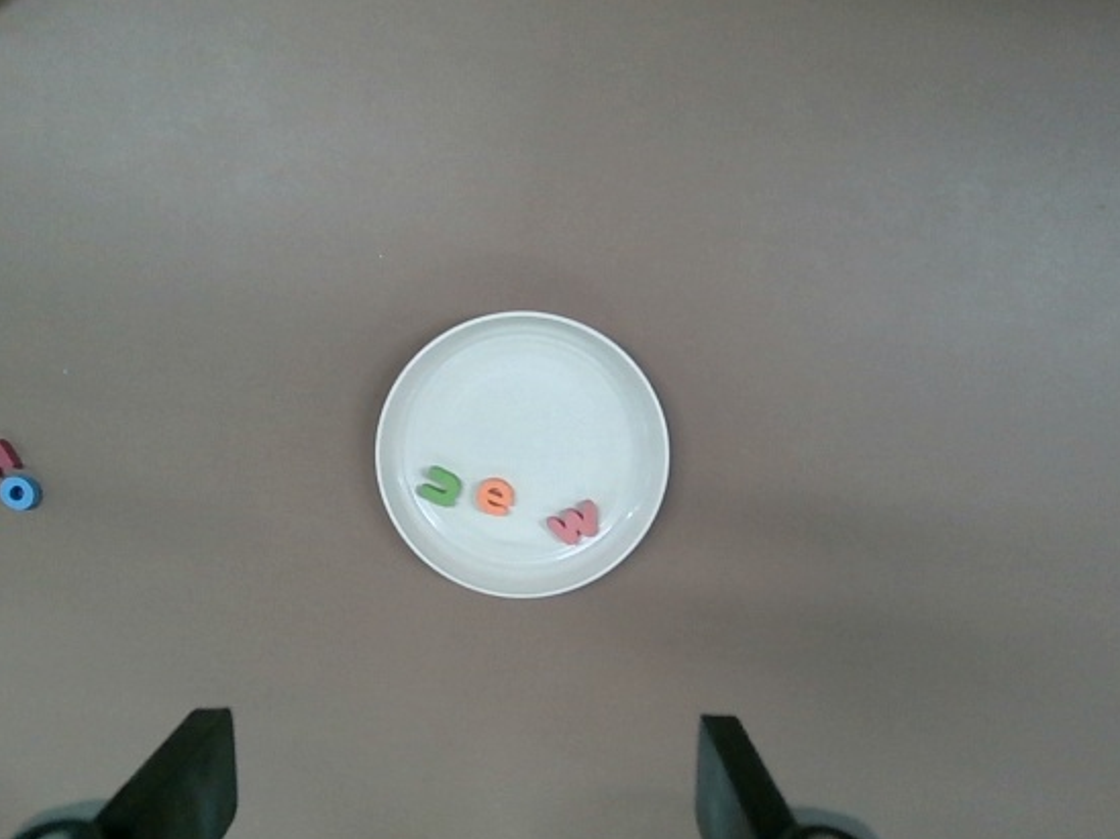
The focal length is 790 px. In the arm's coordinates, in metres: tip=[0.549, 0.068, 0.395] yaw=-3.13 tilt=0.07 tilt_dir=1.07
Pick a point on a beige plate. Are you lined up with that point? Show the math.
Beige plate: at (521, 360)
Where the gripper would land: (522, 433)
Offset right in the picture: about 0.001 m
Offset up in the picture: about 0.050 m
Picture right, in the arm's axes = (cos(yaw), sin(yaw)) = (cos(-3.13), sin(-3.13)) = (-1.000, -0.012)
Picture up, in the arm's axes = (-sin(yaw), cos(yaw)) = (0.012, -1.000)
Move = offset right * picture right + offset up * picture up = 0.001 * (-1.000, -0.012) + 0.050 * (0.012, -1.000) = (0.000, -0.050) m
New position = tip + move = (0.549, 0.068) + (0.000, -0.050) = (0.549, 0.018) m
Length of the move = sqrt(0.000^2 + (-0.050)^2) = 0.050 m
Lined up (within 0.02 m)? 0.050 >= 0.02, so no
